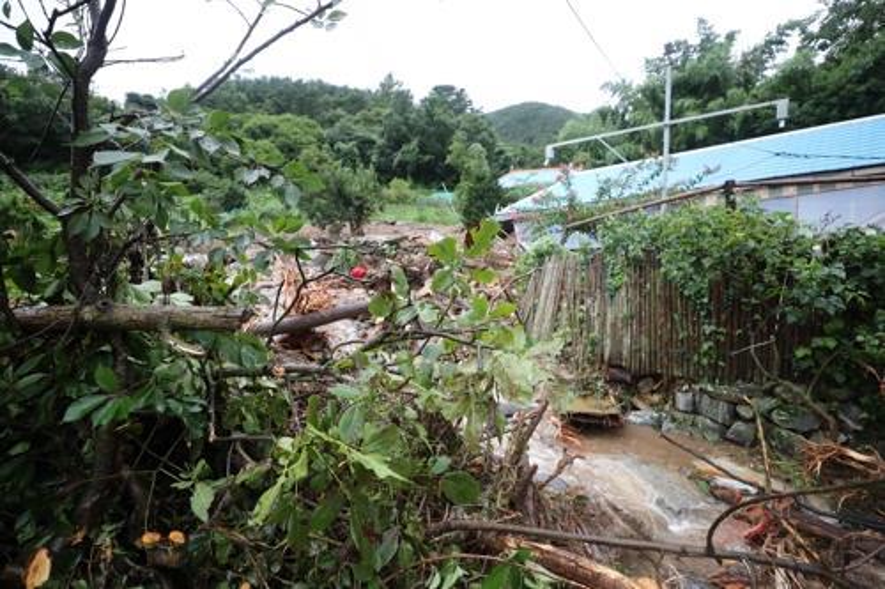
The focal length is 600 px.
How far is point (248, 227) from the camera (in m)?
2.58
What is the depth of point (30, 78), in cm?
233.4
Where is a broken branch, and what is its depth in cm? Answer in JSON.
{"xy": [629, 545], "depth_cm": 232.8}
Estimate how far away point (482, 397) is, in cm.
232.9
